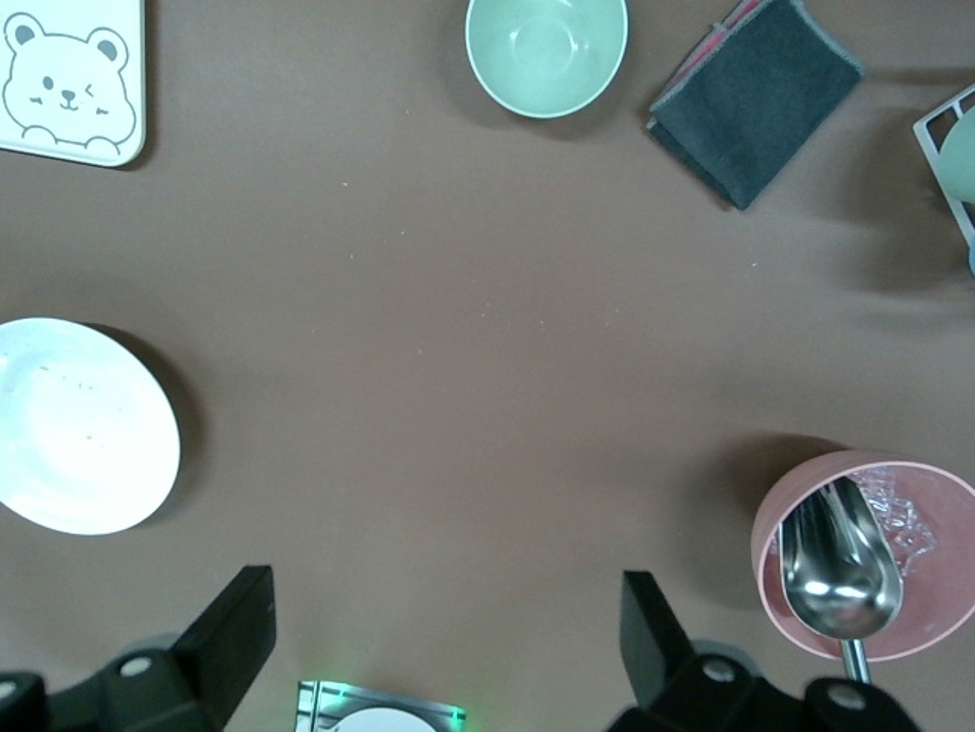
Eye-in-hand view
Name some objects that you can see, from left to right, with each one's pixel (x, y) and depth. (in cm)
- white bear tray: [72, 72], 50.3 cm
- white plate: [90, 443], 60.1 cm
- mint green bowl: [537, 58], 48.2 cm
- dark green cloth: [741, 115], 48.0 cm
- metal spoon: [841, 578], 53.6 cm
- pink bowl: [939, 587], 54.1 cm

